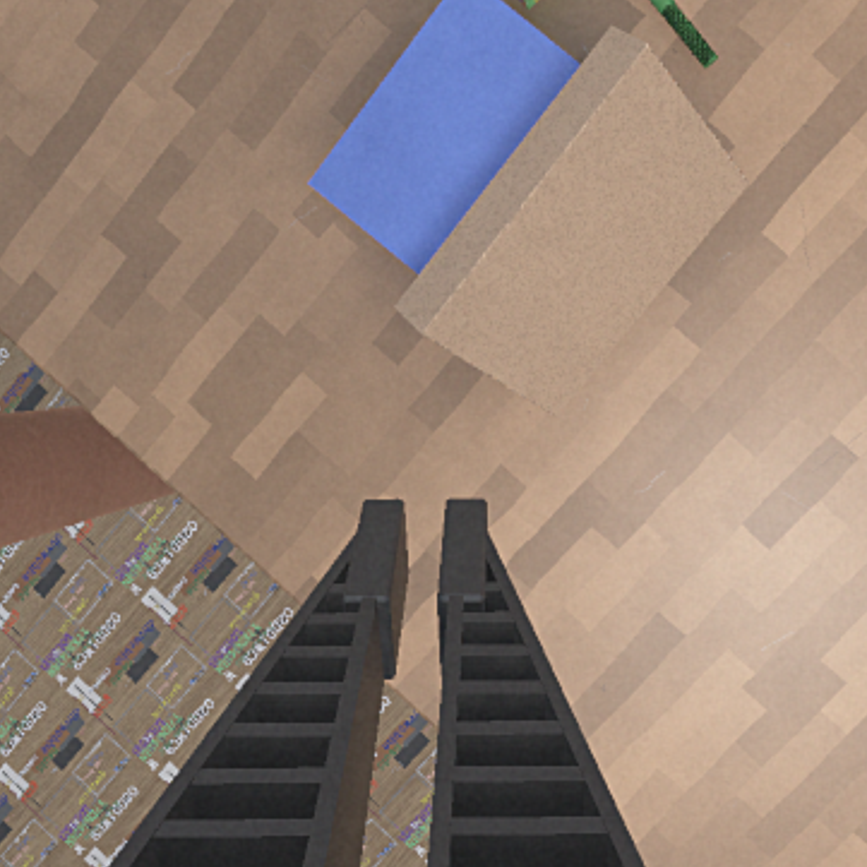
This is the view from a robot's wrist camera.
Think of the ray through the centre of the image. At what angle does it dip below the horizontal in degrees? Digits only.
77

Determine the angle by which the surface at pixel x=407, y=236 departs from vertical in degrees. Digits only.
90

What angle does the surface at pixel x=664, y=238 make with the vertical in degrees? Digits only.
36

